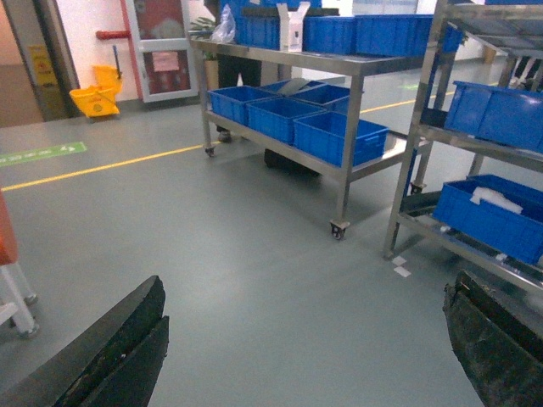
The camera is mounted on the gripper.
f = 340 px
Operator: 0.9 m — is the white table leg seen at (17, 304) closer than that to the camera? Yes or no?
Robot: No.
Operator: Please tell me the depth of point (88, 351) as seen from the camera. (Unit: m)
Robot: ~0.07 m.
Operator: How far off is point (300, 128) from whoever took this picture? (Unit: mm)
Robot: ~1843 mm.
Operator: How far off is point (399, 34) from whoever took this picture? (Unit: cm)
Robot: ~155 cm.
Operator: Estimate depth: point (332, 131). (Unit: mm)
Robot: ~2070 mm.
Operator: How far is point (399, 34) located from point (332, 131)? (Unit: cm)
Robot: ~65 cm.
